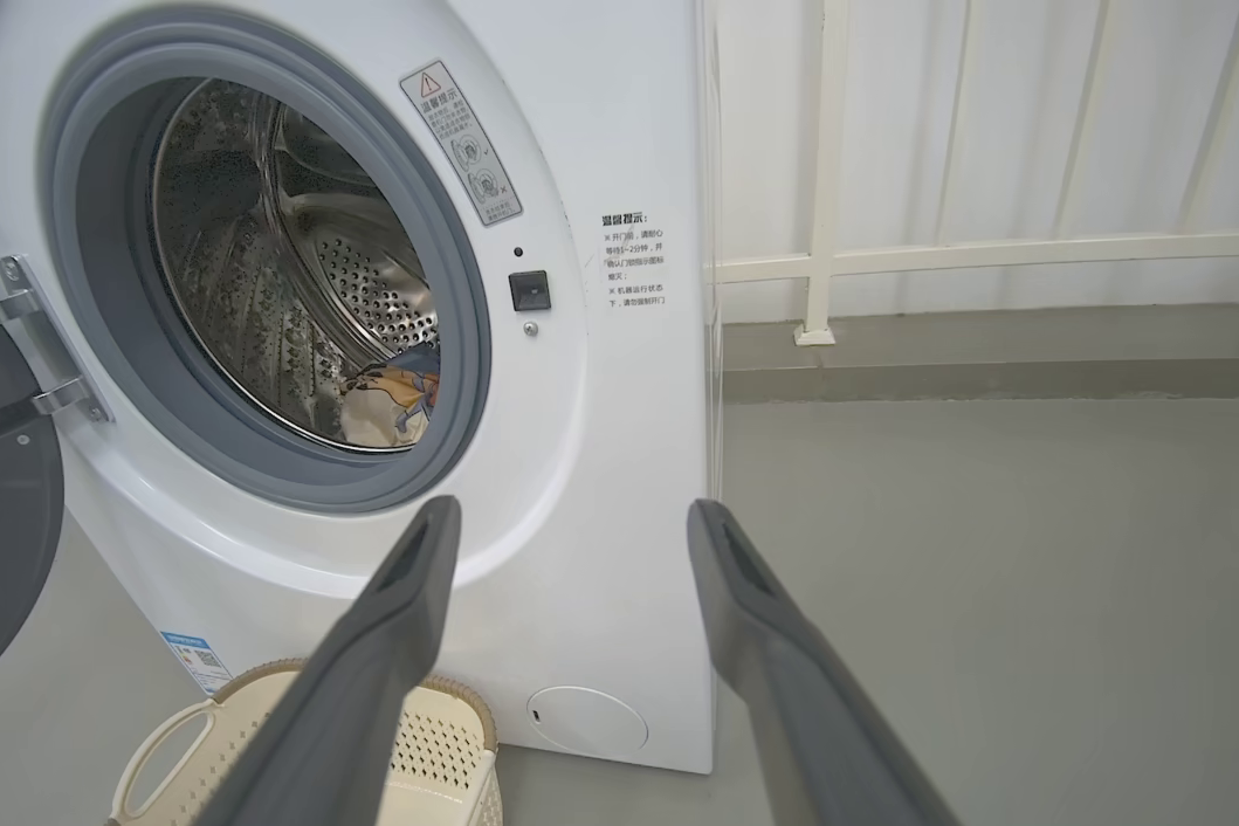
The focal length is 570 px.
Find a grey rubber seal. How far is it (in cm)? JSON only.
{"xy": [164, 48], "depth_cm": 29.6}
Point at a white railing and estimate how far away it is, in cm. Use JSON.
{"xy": [824, 261], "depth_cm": 99.2}
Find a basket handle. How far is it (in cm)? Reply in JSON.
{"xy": [195, 709], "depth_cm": 49.2}
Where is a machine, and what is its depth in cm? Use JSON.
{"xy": [315, 224], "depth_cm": 71.7}
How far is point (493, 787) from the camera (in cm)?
41.8
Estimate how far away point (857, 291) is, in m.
1.107
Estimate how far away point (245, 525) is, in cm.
49.9
